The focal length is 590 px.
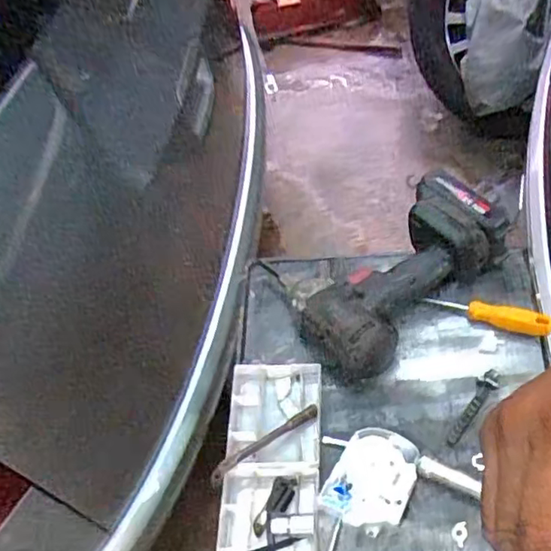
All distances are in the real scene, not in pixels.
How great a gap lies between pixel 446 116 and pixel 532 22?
1.455ft

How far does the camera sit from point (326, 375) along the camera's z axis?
60.0 cm

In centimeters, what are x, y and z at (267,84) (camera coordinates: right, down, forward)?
(1.3, -63.8, 233.4)

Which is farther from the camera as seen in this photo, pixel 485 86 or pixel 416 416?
pixel 485 86

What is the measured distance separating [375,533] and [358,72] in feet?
6.362

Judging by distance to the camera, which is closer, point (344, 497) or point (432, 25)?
point (344, 497)

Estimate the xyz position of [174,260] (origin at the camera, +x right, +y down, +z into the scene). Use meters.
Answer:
(-0.163, -0.013, 1.155)

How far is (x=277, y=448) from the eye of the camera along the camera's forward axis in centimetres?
56.2

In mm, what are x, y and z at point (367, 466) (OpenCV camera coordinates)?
(82, 170, 504)

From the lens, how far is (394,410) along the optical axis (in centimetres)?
56.2

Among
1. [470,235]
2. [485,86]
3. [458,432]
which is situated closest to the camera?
[458,432]

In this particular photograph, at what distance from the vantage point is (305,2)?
7.376 feet

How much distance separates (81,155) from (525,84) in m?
1.268

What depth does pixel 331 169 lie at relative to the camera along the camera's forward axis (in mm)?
1959

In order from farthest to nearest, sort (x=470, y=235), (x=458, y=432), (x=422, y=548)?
(x=470, y=235)
(x=458, y=432)
(x=422, y=548)

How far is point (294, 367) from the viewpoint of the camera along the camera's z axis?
0.597 m

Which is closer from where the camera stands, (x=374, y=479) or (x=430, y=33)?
(x=374, y=479)

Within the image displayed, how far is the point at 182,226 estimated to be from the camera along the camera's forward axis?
1.128 m

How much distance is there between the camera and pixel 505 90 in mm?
1714

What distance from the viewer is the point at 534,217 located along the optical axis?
4.429 ft

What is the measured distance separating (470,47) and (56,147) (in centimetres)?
121.1

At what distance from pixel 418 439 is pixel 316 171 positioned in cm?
150.9

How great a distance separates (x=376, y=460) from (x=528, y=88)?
152.2 cm
